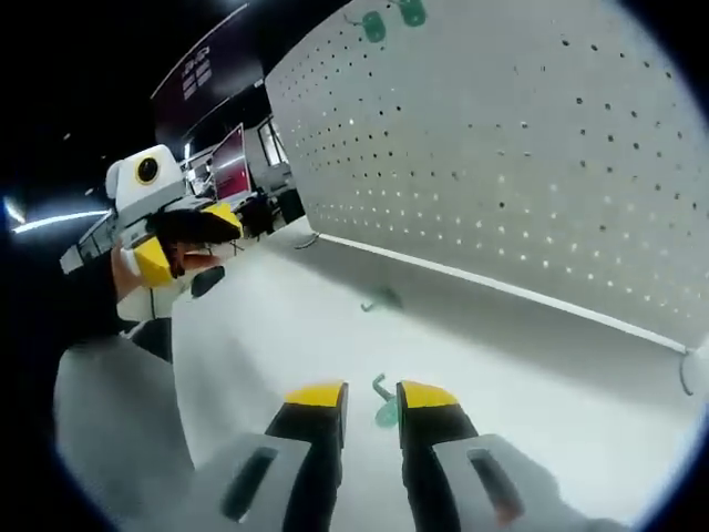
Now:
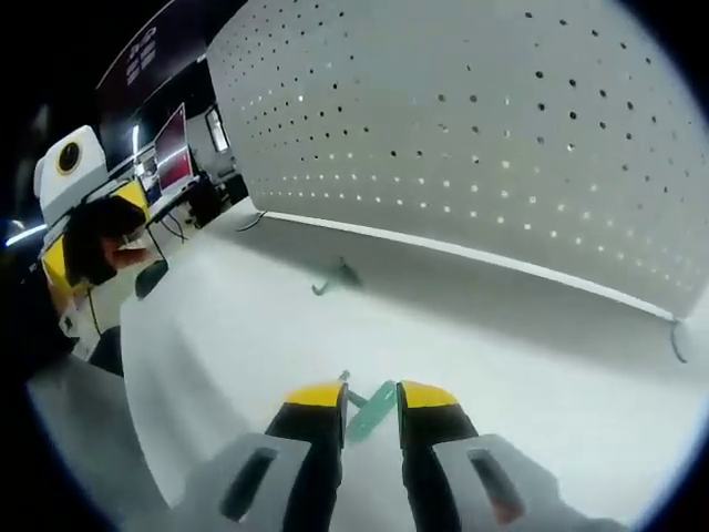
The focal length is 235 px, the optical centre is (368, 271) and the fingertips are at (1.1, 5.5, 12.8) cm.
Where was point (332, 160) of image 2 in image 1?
[383, 192]
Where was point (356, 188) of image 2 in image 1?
[404, 223]
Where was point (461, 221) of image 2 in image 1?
[490, 256]
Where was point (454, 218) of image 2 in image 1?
[484, 254]
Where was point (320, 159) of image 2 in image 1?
[372, 190]
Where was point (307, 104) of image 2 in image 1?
[357, 127]
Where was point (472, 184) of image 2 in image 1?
[500, 225]
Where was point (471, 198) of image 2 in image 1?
[499, 237]
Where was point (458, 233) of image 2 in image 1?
[486, 266]
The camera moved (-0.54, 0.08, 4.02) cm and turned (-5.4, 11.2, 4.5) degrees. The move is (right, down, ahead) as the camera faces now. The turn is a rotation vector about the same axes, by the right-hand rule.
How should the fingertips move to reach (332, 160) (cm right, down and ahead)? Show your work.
Match in image 1: (383, 192)
Lens distortion: too large to triangulate
Estimated depth ~ 23.9 cm
Right of the camera ~ -4.0 cm
Down from the camera ~ -12.5 cm
From the fingertips = (right, down, depth) - fingertips = (-4.0, -12.5, 23.9) - (1.1, 5.5, 12.8) = (-5.1, -18.0, 11.1) cm
Between the fingers? no
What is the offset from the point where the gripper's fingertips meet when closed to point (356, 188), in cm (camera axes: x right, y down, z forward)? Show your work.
Match in image 1: (404, 223)
Lens distortion: too large to triangulate
Estimated depth ~ 25.0 cm
Right of the camera ~ -1.4 cm
Down from the camera ~ -9.2 cm
From the fingertips = (right, down, depth) - fingertips = (-1.4, -9.2, 25.0) - (1.1, 5.5, 12.8) = (-2.5, -14.7, 12.2) cm
Between the fingers? no
